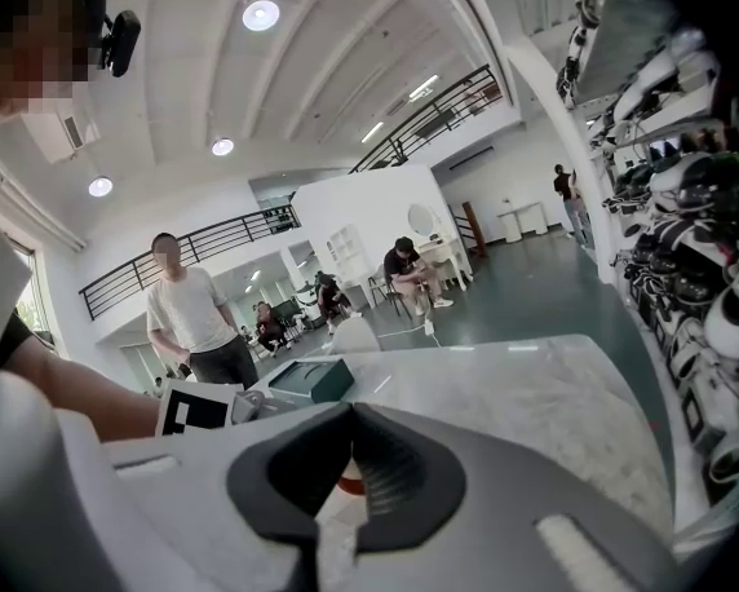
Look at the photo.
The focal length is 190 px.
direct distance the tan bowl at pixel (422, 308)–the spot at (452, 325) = not found
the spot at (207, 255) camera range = 3.88 m
